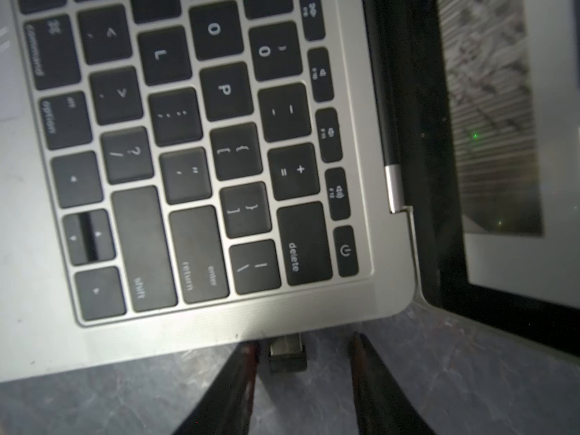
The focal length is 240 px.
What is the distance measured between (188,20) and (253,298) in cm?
9.1

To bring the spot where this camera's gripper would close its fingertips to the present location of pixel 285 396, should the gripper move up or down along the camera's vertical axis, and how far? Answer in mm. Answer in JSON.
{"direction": "down", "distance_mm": 18}

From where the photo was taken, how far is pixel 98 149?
0.086 meters

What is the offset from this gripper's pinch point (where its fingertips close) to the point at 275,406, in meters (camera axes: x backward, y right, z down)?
(-0.004, -0.011, 0.022)

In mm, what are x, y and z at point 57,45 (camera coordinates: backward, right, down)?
(-84, -77, -53)

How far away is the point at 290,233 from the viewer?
0.086 metres

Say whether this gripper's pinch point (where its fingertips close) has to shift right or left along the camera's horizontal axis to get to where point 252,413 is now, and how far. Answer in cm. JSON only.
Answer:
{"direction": "left", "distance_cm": 2.0}

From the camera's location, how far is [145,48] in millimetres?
82

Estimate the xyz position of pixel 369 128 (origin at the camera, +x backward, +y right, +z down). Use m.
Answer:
(-0.083, 0.028, -0.029)

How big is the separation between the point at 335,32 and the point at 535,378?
0.478 ft

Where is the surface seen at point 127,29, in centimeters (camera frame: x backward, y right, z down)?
(-8.2, -5.4, -5.8)

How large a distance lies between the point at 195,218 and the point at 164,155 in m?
0.023

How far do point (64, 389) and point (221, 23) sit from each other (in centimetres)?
14.2

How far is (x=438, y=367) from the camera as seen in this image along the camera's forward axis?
0.096 meters

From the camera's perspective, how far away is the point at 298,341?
0.093 meters

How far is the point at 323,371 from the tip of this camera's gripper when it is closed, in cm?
1.2

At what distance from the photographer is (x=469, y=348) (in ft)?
0.310

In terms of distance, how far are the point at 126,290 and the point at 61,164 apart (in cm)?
4.6

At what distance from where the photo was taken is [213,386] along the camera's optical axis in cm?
7.8

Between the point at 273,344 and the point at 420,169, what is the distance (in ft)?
0.261

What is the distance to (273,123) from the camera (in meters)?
0.084

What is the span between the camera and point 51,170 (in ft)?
0.285
